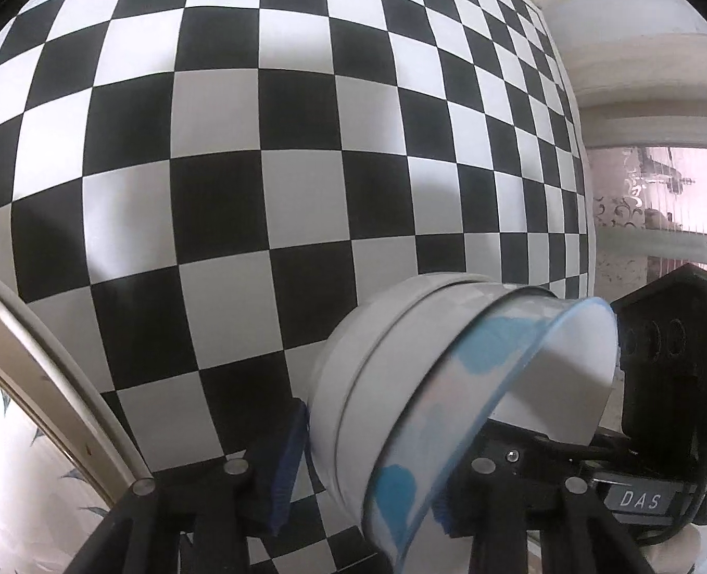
Which one's further back, pixel x=236, y=497 or pixel x=262, y=269?
Pixel x=262, y=269
What distance is pixel x=157, y=353 from the camera at?
About 10.2 cm
I need to know if pixel x=526, y=496 is closer than 2.3 cm to the camera.
No
If I'm looking through this camera, how far away is pixel x=129, y=191?
About 9.0 cm
